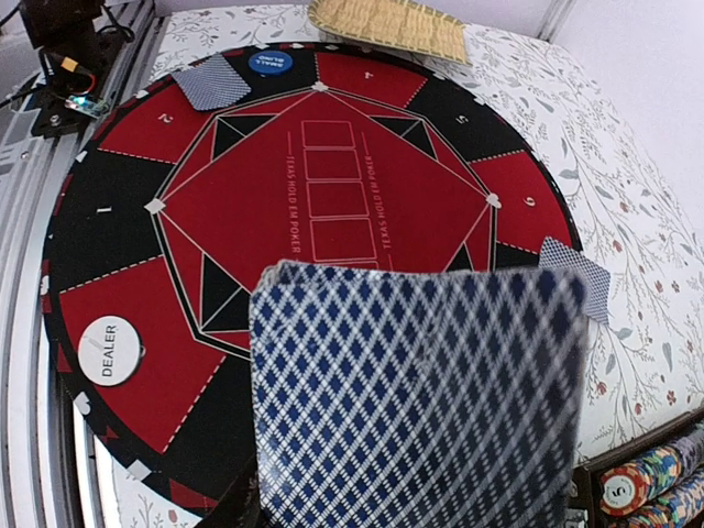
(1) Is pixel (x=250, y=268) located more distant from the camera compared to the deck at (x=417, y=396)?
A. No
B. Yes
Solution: B
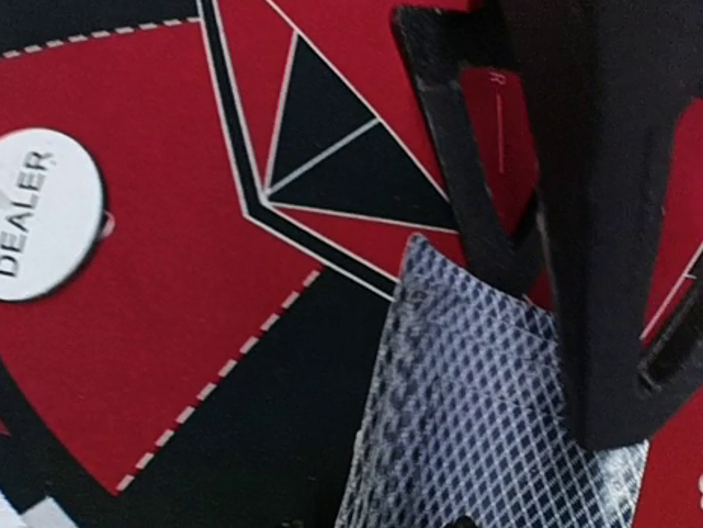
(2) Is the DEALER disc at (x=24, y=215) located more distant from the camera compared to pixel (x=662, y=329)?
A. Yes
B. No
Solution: A
